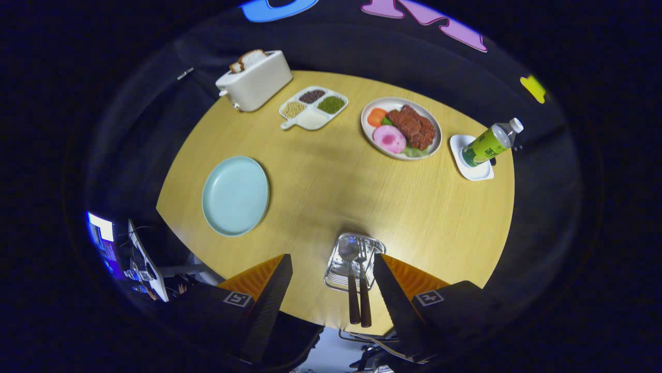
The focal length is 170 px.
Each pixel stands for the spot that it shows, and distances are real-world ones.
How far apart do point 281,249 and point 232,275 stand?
174 millimetres

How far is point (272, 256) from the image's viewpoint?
1.048 ft

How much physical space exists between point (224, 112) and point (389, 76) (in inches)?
23.31

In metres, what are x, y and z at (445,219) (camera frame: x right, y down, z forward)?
(0.237, 0.066, 0.308)

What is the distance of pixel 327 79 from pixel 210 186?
519 mm

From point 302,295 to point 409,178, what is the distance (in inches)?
14.24

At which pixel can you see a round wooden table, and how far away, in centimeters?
(331, 186), 34.6 centimeters

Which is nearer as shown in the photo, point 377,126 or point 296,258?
point 296,258

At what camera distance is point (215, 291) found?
0.204 feet

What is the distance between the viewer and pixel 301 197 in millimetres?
347

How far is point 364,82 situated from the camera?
421 millimetres

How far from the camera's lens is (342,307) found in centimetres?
27.8

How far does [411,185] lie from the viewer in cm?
33.1

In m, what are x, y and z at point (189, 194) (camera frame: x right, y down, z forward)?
(-0.459, 0.004, 0.386)

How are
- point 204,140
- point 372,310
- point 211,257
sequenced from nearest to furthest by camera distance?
point 372,310, point 211,257, point 204,140

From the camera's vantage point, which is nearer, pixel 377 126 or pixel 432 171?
pixel 432 171

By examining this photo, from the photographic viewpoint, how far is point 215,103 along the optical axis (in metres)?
0.481

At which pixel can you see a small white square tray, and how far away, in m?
(476,173), 0.312 m

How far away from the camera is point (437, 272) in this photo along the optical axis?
0.281m
